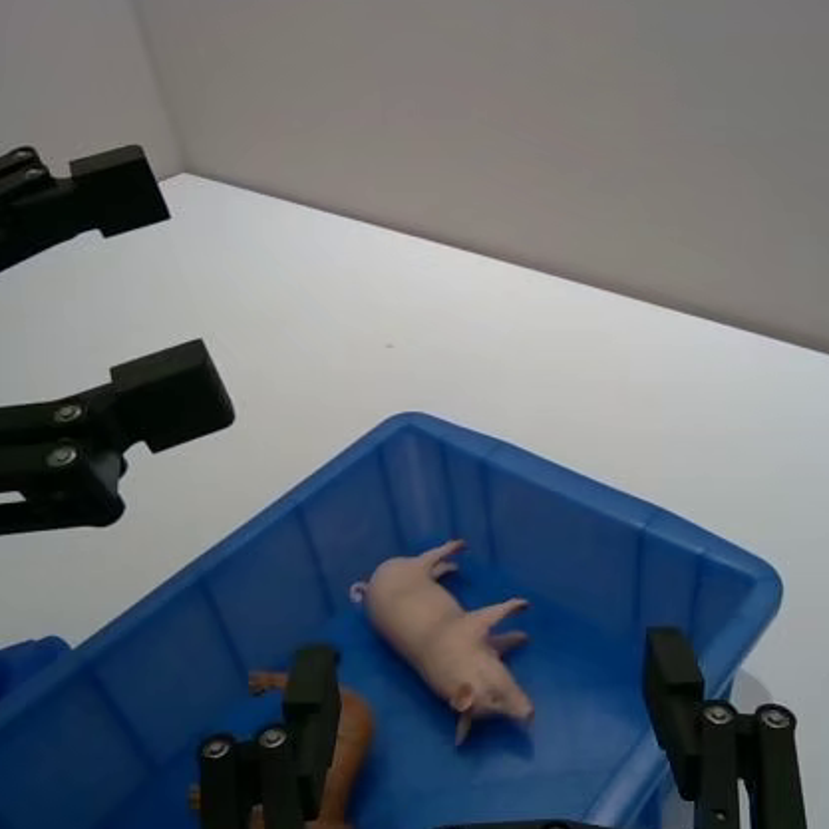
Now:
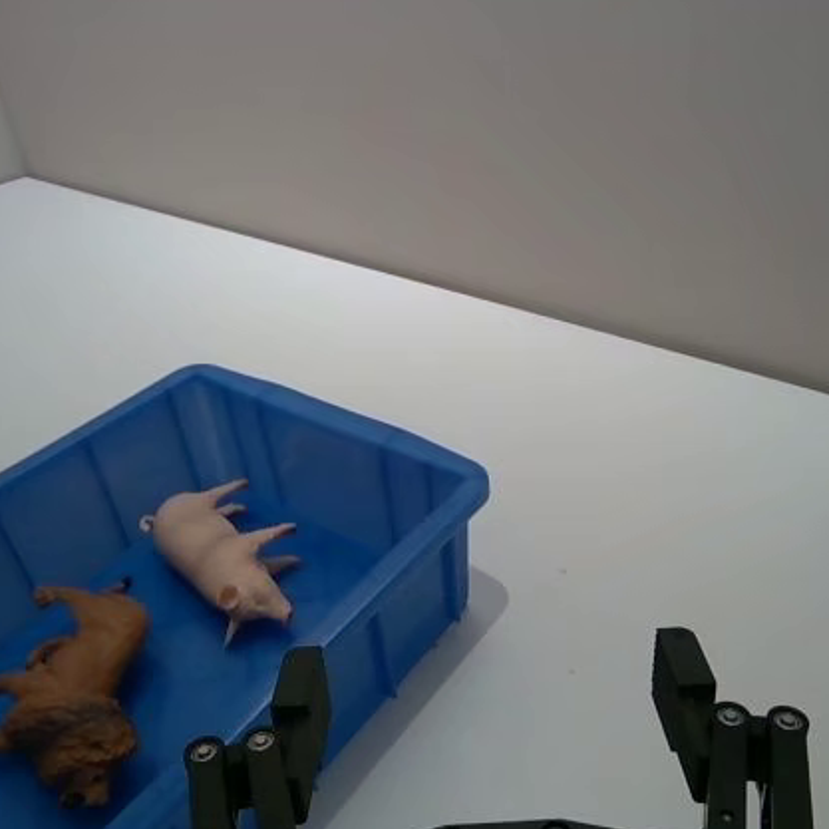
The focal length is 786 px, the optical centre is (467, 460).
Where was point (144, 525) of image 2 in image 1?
[355, 594]
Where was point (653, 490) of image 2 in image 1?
out of view
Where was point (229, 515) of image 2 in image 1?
[443, 580]
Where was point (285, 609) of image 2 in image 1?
[524, 707]
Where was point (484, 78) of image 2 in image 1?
[711, 65]
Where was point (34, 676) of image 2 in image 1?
hidden
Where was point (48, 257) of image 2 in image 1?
[216, 264]
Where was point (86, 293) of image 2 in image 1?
[257, 304]
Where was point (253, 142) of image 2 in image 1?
[428, 138]
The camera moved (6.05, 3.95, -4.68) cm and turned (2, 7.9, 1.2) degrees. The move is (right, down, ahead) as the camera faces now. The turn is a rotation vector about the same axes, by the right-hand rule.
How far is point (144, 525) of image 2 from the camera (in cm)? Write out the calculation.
Same point in image 1: (355, 594)
Lens distortion: small
With the camera's turn undone = (355, 594) rotated by (-2, -7.9, -1.2) degrees = (244, 630)
Shift in y = 630 - 525 = 105 px
Pixels from centre = 630 - 460 = 170 px
Depth = (focal length * move down - pixels from centre * move ahead) / shift = (786 * 3.95 - 170 * (-4.68)) / 105 = (3104.7 - (-795.6)) / 105 = 3900.3 / 105 = 37.1 cm
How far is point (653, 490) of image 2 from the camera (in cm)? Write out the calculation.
Same point in image 1: out of view, so can't triangulate
Depth ~ 41.3 cm
